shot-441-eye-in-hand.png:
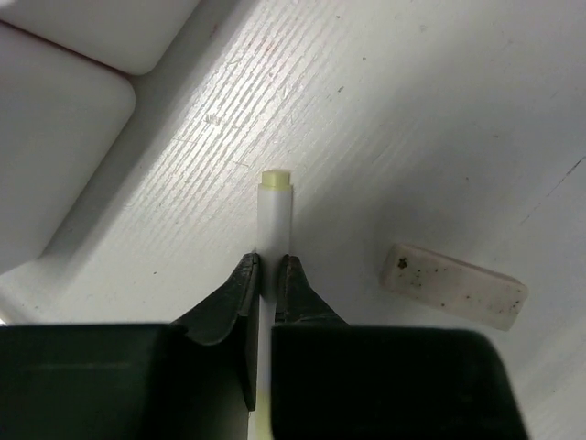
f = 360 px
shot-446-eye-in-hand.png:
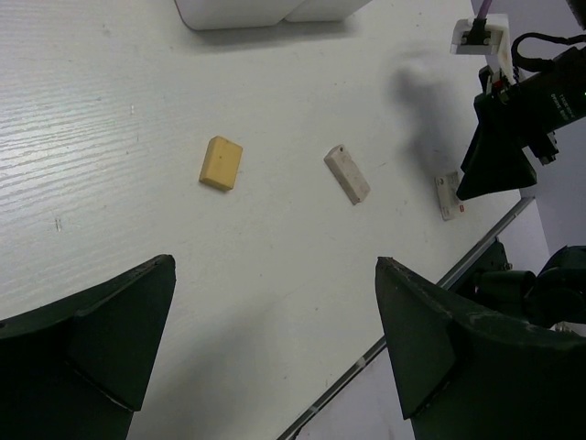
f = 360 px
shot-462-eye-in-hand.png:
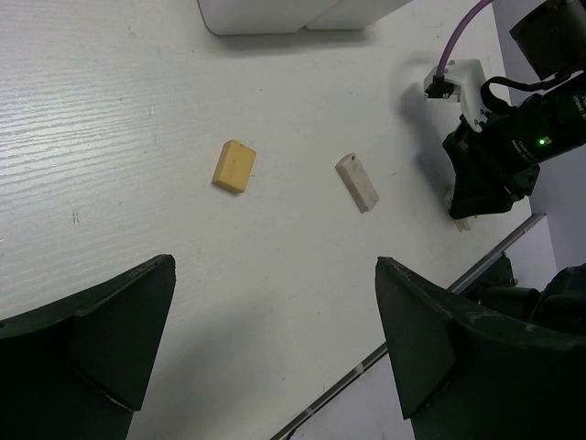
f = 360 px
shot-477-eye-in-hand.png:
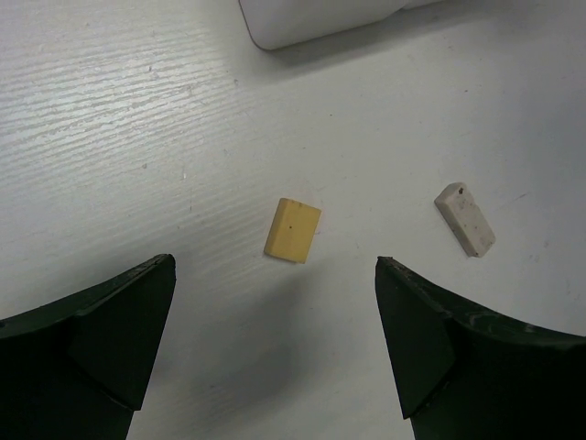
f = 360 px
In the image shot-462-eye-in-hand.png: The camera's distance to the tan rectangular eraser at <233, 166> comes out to 25 cm.
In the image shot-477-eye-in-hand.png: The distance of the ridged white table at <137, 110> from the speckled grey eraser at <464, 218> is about 21 cm.
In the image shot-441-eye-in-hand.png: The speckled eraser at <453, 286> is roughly 2 cm across.
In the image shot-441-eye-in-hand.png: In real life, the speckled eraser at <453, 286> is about 6 cm long.
